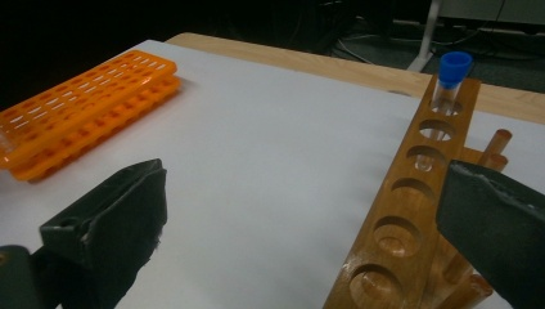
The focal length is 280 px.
<question>Which is more close to camera, the orange rack located at (59,122) or the blue cap located at (456,61)?</question>
<answer>The blue cap, it seems.</answer>
<question>Longest side of the blue cap located at (456,61) — how long?</question>
<answer>2.3 centimetres.</answer>
<question>How wide is the blue cap located at (456,61) where the fingers would close on it?</question>
<answer>I'd say 1.6 centimetres.</answer>
<question>What distance separates the orange rack located at (59,122) from the blue cap located at (456,61)?</question>
<answer>Best guess: 40.7 centimetres.</answer>
